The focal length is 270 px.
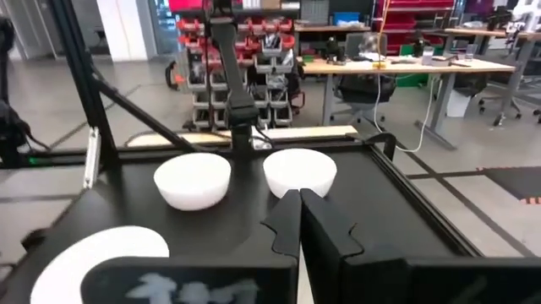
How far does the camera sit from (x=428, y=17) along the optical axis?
3.812 meters

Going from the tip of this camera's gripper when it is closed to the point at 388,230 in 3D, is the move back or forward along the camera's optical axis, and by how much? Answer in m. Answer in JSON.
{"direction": "forward", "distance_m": 0.396}

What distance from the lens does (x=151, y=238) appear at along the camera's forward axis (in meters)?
0.418

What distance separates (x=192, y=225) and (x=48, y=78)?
5.521m

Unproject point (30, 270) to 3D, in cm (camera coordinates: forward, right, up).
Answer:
(43.5, -39.1, -19.0)

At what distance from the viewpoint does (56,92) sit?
12.728ft

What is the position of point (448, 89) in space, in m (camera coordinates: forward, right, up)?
(2.698, 1.766, 0.631)

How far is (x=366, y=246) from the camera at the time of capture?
0.201ft

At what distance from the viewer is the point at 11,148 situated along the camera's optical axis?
2.305ft

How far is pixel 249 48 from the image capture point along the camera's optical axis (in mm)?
2086

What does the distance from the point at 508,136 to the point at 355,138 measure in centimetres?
289.8

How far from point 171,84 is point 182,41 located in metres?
2.011

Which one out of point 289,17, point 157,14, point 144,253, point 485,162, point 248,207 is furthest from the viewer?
point 157,14

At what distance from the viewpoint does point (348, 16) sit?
3777 mm

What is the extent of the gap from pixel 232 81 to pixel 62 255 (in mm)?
521

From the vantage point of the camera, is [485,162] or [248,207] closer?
[248,207]

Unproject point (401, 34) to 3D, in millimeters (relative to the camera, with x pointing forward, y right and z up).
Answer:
(3686, 1764, 1623)

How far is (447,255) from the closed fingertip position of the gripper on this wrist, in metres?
0.470

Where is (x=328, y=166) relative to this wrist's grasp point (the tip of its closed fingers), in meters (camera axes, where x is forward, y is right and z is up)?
(0.500, 0.116, -0.012)

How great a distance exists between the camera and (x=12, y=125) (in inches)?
26.90

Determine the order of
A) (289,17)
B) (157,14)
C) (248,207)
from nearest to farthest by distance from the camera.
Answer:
(248,207)
(289,17)
(157,14)

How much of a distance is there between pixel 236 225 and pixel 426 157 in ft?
7.873

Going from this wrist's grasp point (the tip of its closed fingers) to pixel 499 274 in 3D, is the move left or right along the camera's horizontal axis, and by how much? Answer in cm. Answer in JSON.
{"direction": "right", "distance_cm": 1.8}

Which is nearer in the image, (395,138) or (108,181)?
(108,181)

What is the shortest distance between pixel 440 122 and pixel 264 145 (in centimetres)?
272.2

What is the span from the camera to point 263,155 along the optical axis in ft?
2.518
